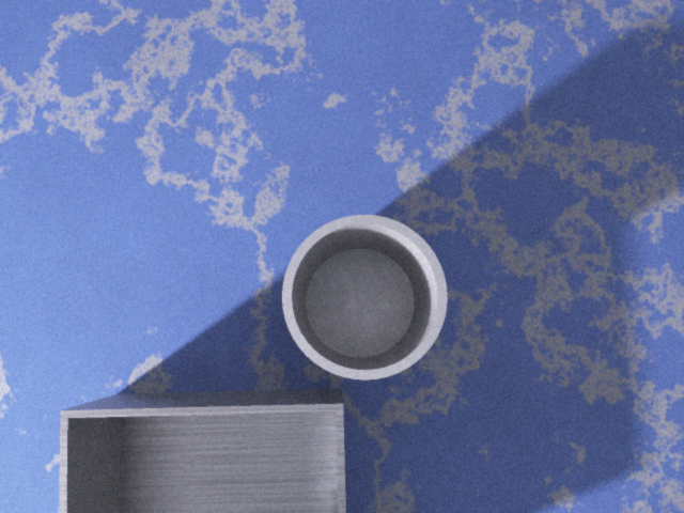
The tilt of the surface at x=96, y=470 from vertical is 0 degrees.
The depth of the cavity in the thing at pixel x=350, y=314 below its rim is 8.8 centimetres.
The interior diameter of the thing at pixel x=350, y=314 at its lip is 6.8 centimetres.
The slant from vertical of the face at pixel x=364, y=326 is 90 degrees.
